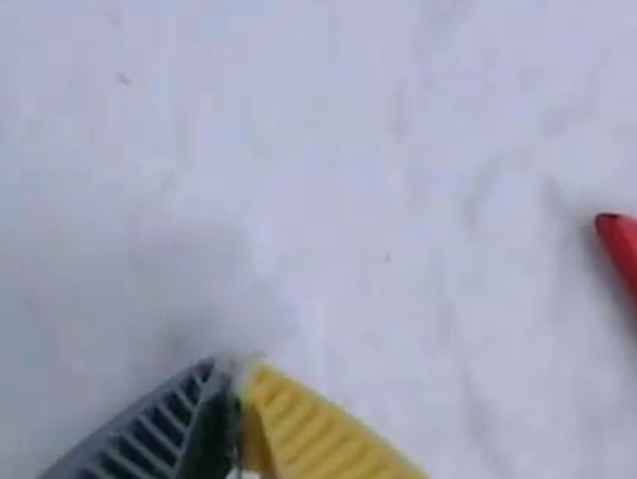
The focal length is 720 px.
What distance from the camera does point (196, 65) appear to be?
137mm

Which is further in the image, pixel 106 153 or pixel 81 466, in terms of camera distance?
pixel 106 153

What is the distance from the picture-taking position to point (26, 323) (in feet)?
0.445

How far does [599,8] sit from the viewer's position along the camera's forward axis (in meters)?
0.141

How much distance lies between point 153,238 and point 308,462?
5.6 centimetres

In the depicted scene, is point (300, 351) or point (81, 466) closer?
point (81, 466)

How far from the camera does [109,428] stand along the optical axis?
10.3 cm

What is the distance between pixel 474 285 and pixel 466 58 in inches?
1.69

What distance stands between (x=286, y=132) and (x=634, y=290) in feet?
0.236

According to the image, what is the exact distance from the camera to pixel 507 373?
14.1 cm

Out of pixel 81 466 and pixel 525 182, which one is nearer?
pixel 81 466

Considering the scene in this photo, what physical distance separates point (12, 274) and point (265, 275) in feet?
0.159

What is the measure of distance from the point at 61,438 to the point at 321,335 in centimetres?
5.4

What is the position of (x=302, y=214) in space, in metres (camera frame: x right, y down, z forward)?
(-0.003, -0.005, 0.138)

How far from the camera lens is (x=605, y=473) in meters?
0.142

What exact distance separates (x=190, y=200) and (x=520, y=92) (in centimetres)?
6.6

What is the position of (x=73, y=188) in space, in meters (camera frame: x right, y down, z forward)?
(-0.047, -0.010, 0.136)

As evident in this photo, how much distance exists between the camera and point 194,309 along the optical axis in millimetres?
137

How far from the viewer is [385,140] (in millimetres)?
139

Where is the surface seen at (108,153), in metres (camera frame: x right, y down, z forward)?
(-0.040, -0.016, 0.136)

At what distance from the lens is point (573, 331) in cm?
14.1
